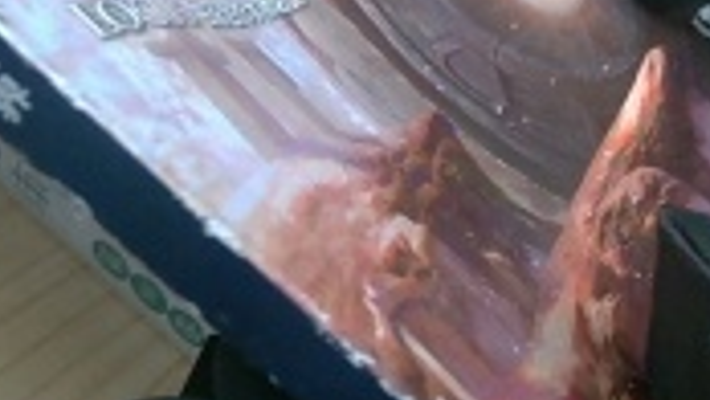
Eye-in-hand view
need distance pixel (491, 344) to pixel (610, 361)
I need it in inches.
0.6 in
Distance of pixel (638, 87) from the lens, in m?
0.146 m
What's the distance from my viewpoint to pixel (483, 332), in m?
0.090 m
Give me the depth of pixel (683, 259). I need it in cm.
8.7 cm
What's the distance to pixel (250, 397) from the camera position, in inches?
3.3 in
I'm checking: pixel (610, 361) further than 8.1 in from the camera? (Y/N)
N
